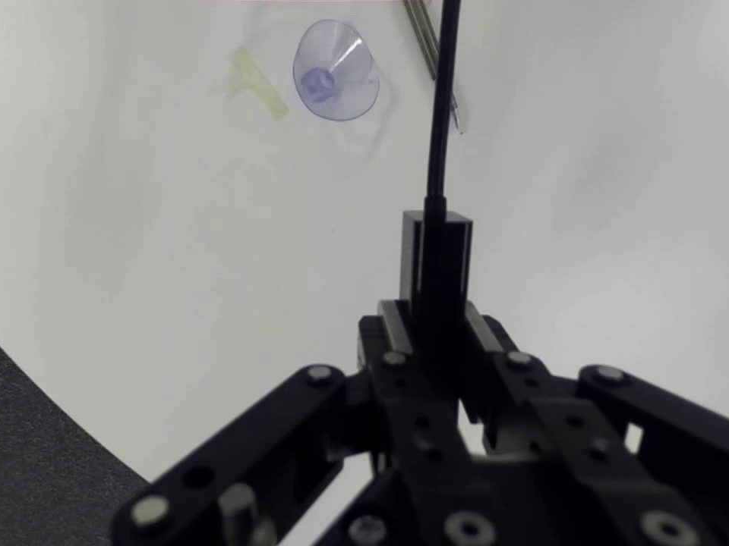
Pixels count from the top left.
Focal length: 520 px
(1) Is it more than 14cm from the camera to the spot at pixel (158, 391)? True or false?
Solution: True.
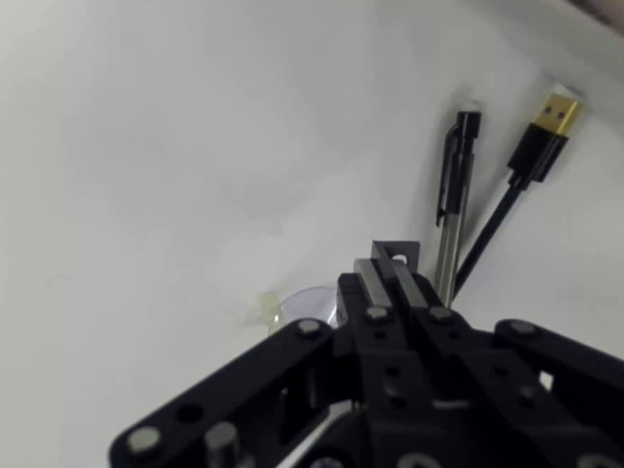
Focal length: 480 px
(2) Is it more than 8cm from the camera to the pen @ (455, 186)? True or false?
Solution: True.
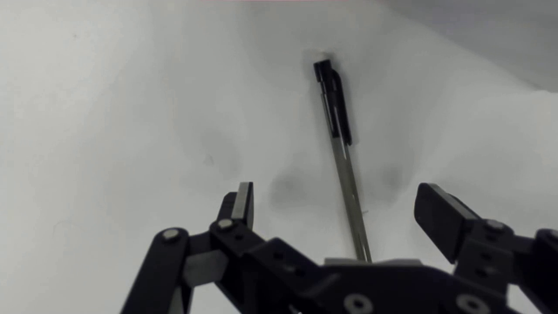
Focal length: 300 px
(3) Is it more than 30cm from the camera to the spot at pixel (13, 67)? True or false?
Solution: False.
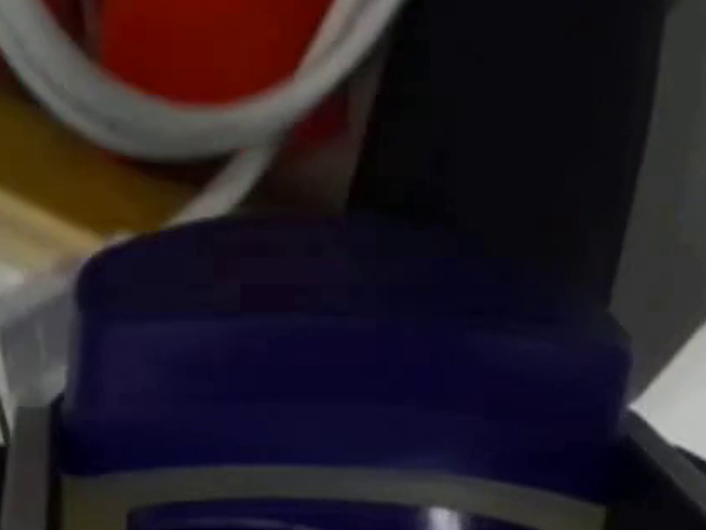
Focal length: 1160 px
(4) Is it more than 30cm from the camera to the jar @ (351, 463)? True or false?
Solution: False.
